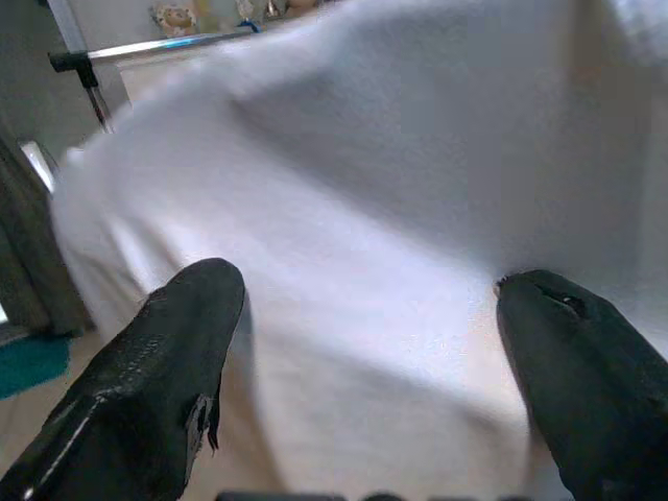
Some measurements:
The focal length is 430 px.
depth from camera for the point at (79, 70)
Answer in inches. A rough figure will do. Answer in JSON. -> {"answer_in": 29}
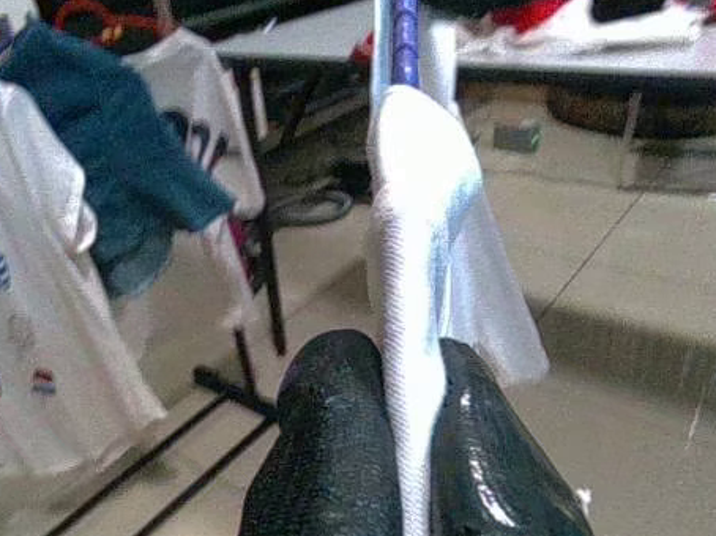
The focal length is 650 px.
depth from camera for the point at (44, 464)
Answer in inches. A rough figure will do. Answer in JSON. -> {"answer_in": 36}
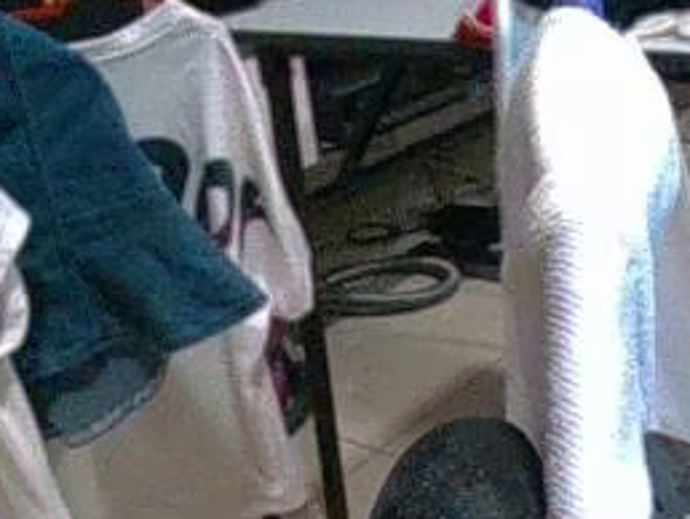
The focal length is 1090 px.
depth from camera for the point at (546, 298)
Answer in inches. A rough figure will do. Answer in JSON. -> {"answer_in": 3}
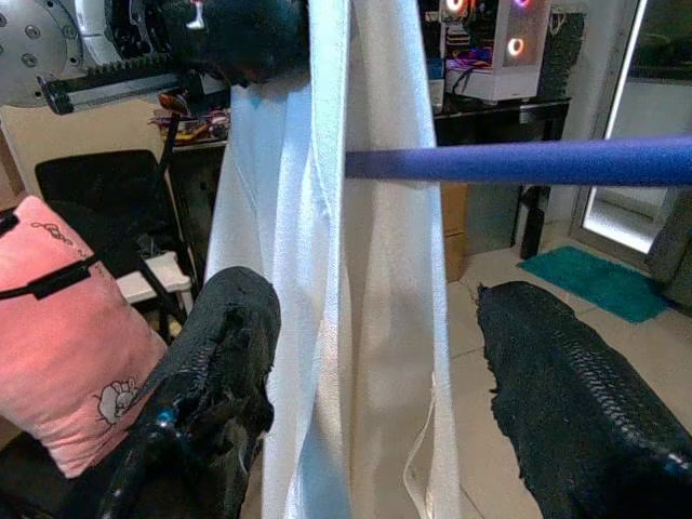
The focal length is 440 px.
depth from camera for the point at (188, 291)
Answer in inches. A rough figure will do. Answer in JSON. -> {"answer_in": 54}
